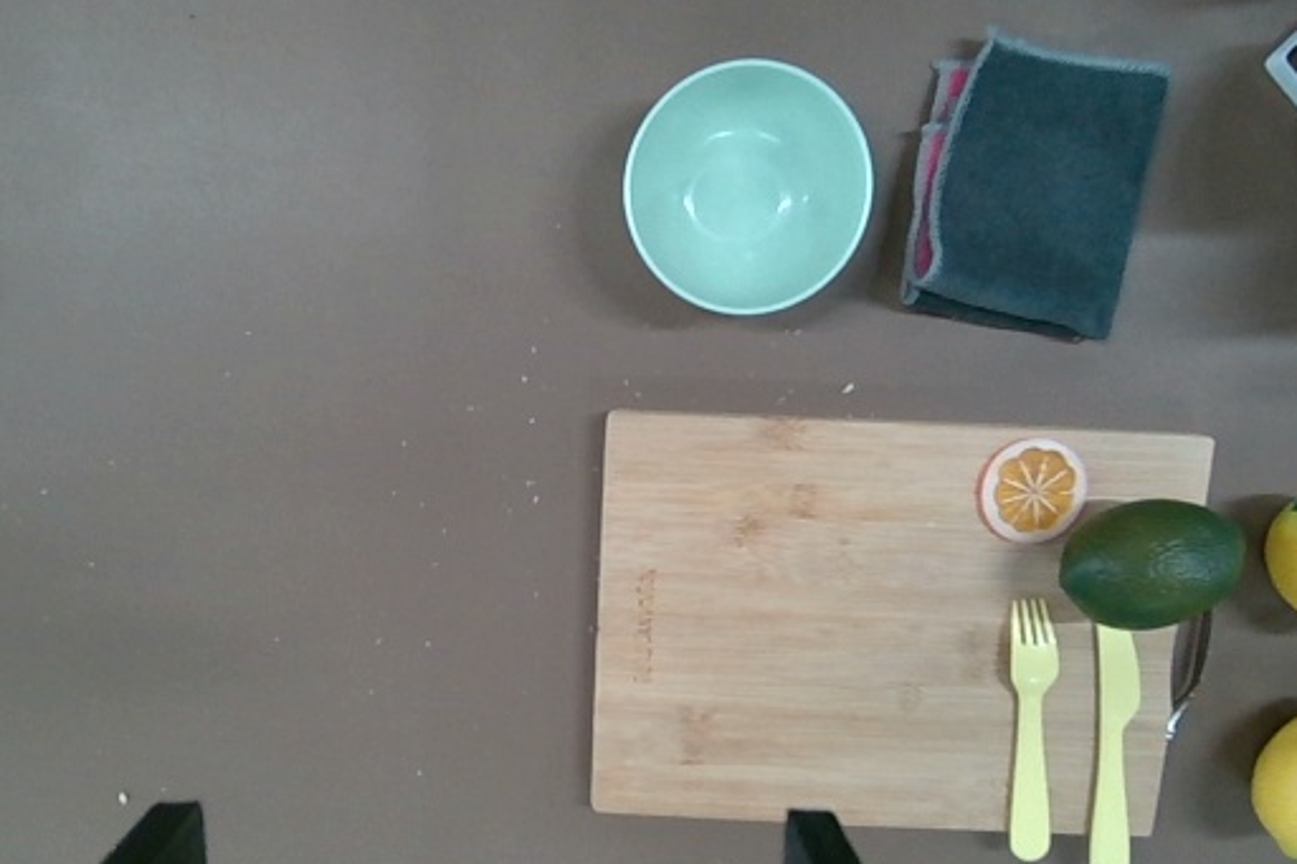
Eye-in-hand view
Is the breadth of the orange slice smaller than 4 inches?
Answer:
Yes.
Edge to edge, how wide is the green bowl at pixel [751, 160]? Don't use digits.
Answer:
Five inches.
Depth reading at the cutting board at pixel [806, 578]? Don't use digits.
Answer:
Twenty-two inches.
